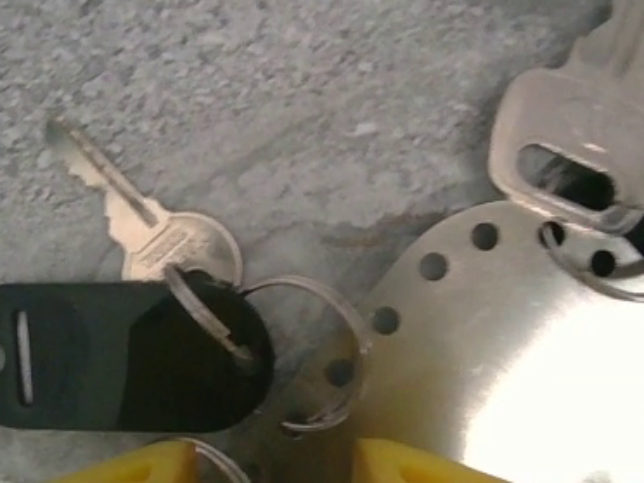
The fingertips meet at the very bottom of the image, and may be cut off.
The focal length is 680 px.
Let me know if the larger key @ [587, 109] or the shiny perforated plate @ [532, 379] is nearer to the fingertips. -> the shiny perforated plate
What is the separation between the fingertips and the black oval tag @ [108, 359]? -> 0.029 metres
Project the fingertip-to-small key @ [125, 210] vector onto the approach axis: how long is it? -> 0.025 metres
Which way should the end effector shift to line up with the small key @ [125, 210], left or right? -> left
